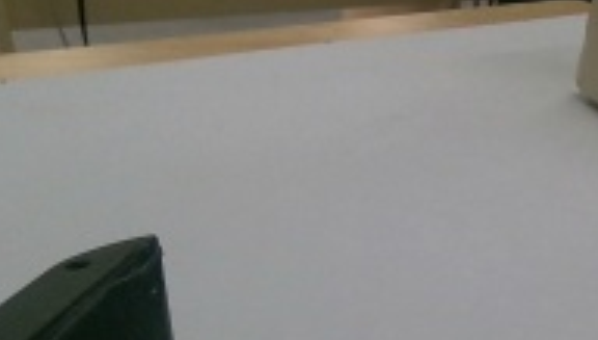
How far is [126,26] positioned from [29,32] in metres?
0.194

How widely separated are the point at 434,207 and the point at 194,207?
0.104 metres

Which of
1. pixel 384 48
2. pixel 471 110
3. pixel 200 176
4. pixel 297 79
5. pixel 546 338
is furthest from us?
pixel 384 48

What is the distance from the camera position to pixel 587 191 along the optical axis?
317mm

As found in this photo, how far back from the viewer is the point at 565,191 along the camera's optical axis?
31.7 centimetres

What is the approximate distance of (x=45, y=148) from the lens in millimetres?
340

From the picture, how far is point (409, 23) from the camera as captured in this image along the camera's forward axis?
2.020 feet

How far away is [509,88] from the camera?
434mm

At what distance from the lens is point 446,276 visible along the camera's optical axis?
25.8 centimetres

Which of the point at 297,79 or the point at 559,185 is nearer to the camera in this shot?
the point at 559,185

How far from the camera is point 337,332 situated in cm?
23.0

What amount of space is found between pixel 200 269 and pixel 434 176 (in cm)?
12.8

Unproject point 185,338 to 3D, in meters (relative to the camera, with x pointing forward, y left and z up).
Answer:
(0.227, 0.036, -0.055)

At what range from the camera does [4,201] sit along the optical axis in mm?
299

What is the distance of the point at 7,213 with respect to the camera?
29.0 centimetres

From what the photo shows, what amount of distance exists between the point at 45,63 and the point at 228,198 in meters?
0.237

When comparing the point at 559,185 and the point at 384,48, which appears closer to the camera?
the point at 559,185

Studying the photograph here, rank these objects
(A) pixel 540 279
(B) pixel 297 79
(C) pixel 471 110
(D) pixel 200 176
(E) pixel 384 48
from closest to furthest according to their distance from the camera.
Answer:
(A) pixel 540 279 < (D) pixel 200 176 < (C) pixel 471 110 < (B) pixel 297 79 < (E) pixel 384 48

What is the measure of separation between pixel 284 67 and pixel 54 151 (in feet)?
0.530

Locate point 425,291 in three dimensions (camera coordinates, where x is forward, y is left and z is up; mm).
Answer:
(249, -48, -46)

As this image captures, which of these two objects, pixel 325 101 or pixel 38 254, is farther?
pixel 325 101

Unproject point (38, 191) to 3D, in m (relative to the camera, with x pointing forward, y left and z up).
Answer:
(0.305, 0.104, -0.010)

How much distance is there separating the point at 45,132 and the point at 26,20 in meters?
1.336
